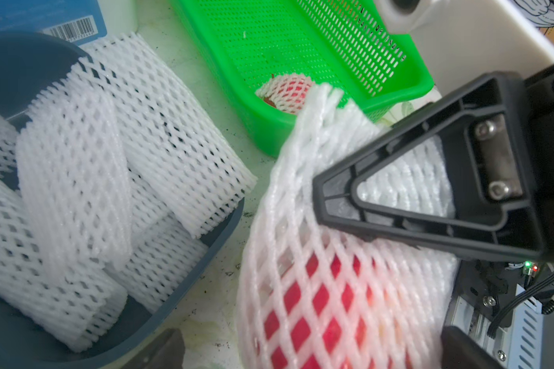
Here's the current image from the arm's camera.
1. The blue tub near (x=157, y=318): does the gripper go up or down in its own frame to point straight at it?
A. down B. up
A.
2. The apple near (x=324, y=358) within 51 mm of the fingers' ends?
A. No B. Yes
B.
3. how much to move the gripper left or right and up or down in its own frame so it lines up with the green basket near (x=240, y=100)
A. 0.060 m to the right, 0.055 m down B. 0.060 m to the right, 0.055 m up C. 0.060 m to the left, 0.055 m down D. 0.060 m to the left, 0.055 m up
D.
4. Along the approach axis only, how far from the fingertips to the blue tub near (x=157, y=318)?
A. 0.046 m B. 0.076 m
A.
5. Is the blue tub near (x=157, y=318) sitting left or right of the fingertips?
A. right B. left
B.
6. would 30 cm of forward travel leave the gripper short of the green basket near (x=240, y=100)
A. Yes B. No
B.
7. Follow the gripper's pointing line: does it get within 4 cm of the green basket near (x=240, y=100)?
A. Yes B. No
B.
